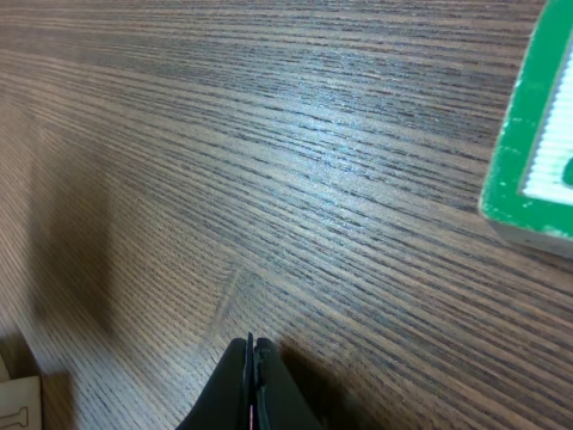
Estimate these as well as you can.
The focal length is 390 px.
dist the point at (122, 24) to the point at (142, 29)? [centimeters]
I get 1.6cm.
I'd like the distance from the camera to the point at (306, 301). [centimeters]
It's about 9.4cm away.
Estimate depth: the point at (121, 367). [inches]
Around 5.0in.
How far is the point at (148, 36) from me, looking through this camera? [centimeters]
Approximately 14.3cm.
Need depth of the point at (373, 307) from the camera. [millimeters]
Roughly 86mm from the viewpoint.
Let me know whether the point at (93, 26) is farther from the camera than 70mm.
yes
